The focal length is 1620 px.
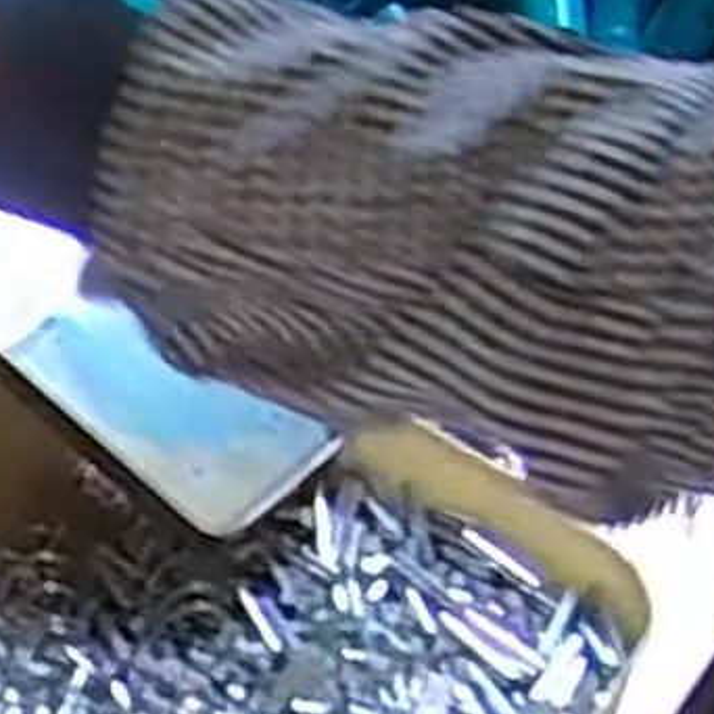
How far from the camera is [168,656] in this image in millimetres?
463

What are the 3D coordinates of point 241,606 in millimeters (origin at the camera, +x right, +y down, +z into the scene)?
(-34, 72, 483)

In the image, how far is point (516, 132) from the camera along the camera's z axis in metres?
0.346

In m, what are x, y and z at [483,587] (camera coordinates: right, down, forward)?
(0.038, 0.068, 0.490)

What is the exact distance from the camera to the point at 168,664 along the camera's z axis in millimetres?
459

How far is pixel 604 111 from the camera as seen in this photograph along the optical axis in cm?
34.6

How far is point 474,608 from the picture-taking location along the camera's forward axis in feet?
1.592

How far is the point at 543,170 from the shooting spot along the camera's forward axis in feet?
1.129

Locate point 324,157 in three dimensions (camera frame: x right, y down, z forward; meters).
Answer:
(-0.007, -0.043, 0.348)

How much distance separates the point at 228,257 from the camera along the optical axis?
36.1 centimetres

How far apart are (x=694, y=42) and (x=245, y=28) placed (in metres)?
0.450

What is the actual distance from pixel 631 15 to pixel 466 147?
15.82 inches

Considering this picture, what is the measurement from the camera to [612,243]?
1.125ft

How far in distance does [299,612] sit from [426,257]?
16.3 cm

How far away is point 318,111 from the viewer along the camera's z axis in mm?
349

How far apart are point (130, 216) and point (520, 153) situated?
0.086 metres
